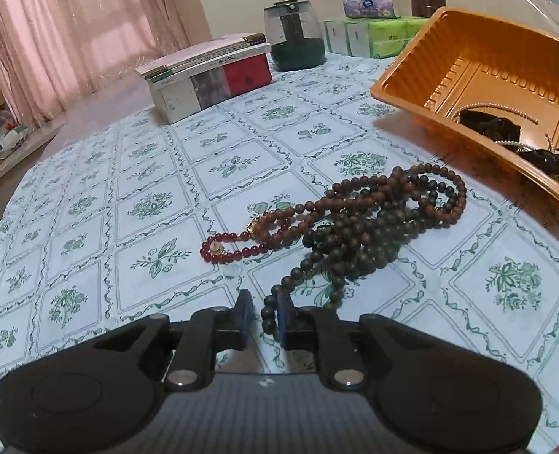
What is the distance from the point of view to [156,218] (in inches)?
9.70

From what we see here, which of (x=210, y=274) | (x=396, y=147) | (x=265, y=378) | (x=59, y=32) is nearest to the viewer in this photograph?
(x=265, y=378)

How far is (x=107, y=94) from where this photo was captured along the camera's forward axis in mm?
1047

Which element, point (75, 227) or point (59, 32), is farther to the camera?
point (59, 32)

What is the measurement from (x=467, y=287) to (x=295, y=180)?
16.6cm

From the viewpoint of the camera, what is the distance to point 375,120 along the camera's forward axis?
30.5 cm

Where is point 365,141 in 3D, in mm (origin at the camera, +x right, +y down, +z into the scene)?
(89, -88, 276)

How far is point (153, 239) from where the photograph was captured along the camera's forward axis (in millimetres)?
226

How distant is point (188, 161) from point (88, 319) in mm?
209

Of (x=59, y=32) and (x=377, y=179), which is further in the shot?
(x=59, y=32)

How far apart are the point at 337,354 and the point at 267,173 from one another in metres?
0.212

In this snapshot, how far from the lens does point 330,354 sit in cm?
7.0

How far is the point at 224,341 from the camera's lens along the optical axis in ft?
0.302

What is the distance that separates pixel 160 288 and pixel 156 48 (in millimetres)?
1967

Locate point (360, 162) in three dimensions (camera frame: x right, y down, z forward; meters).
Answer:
(0.076, -0.059, 0.251)

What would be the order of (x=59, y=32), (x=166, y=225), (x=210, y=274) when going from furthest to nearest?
(x=59, y=32) → (x=166, y=225) → (x=210, y=274)

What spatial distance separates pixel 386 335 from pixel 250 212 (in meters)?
0.167

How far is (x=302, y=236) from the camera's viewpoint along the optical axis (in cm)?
20.1

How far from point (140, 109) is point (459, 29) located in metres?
0.668

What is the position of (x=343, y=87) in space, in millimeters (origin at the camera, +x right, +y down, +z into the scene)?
(99, -213, 389)

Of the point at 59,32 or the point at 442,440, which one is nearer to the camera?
the point at 442,440

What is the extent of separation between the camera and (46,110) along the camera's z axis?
1310 millimetres

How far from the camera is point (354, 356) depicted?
6.9 centimetres
